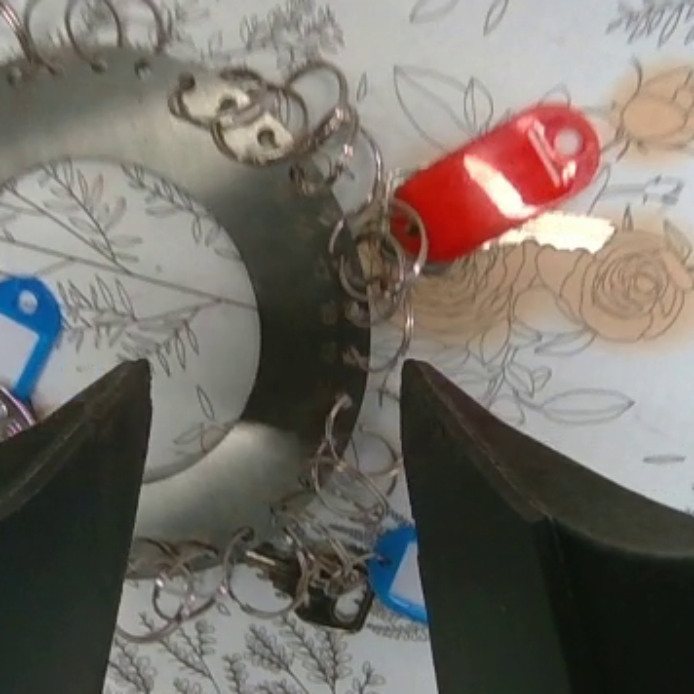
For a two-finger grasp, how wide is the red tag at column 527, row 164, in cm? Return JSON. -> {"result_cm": 2}
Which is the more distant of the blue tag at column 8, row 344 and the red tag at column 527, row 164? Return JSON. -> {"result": "blue tag"}
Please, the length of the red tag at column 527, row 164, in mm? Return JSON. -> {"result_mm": 42}
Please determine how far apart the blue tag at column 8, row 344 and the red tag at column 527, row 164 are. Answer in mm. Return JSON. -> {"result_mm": 139}
